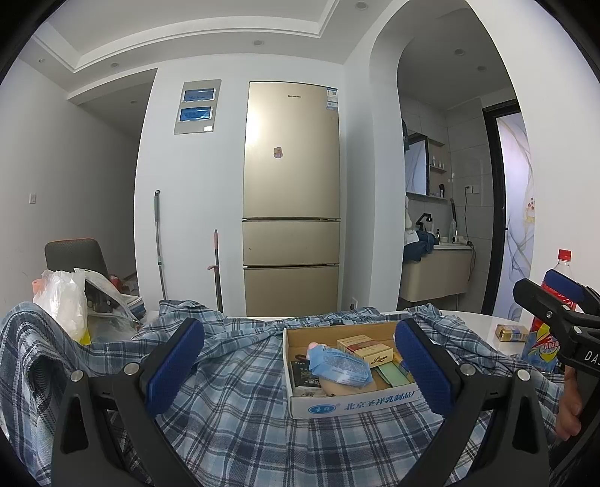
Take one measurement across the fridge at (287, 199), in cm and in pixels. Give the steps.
Real size: about 51.2 cm
Edges: (243, 199), (339, 199)
Size in pixels = 339 - 243 = 96 px
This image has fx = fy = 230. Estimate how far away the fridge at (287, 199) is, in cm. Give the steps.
Depth = focal length * real size / size in pixels = 230 * 51.2 / 96 = 122.7 cm
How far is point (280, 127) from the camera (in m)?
1.107
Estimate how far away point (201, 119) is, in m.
1.450
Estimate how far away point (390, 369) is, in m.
0.300
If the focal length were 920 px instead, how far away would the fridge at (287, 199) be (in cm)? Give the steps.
Depth = focal length * real size / size in pixels = 920 * 51.2 / 96 = 490.7 cm
